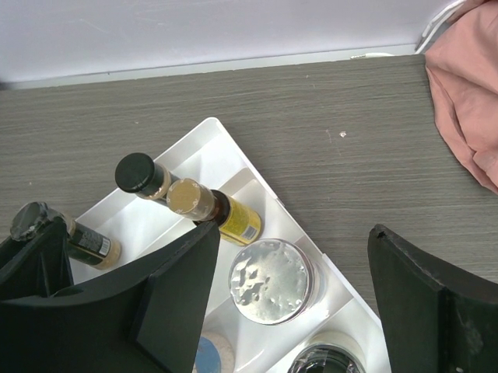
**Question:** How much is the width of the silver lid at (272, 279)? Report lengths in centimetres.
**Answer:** 5.7

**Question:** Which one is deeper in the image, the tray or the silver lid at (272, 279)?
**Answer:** tray

